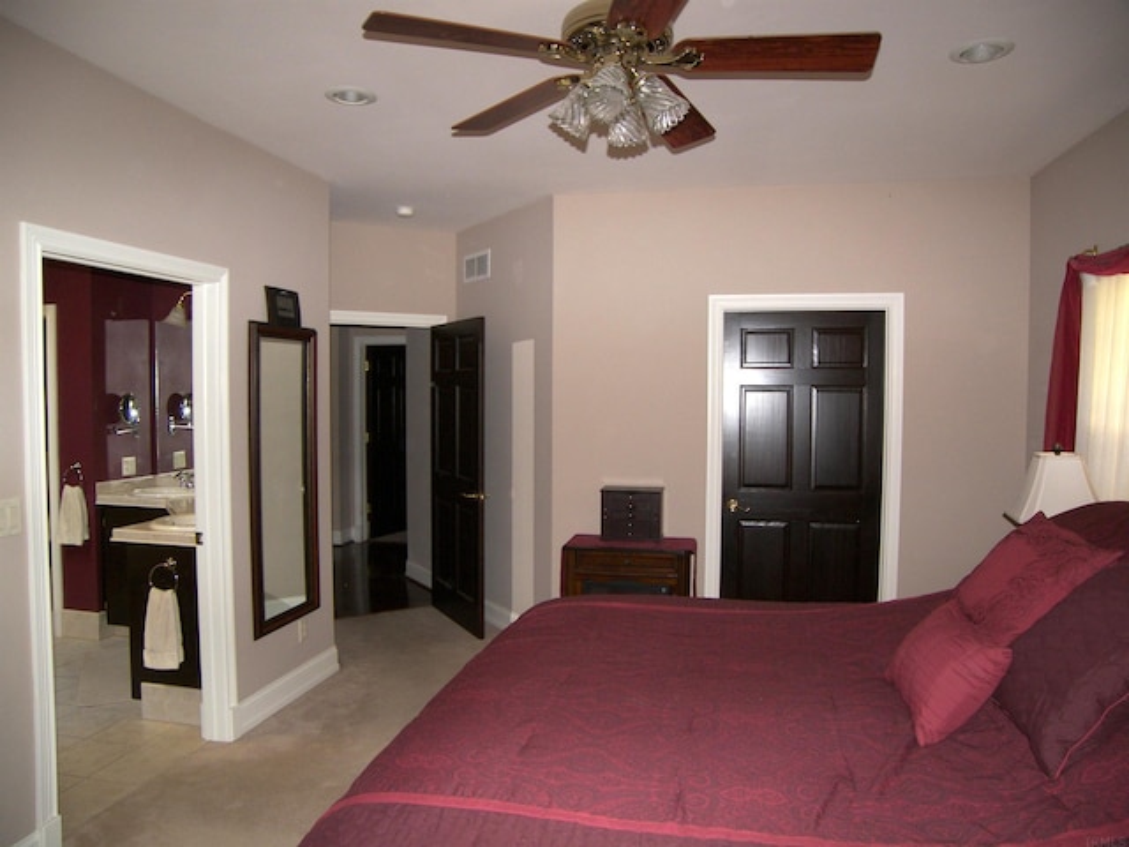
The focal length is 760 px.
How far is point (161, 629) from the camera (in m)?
3.494
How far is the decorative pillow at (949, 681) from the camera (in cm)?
177.0
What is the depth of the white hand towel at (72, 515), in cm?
459.4
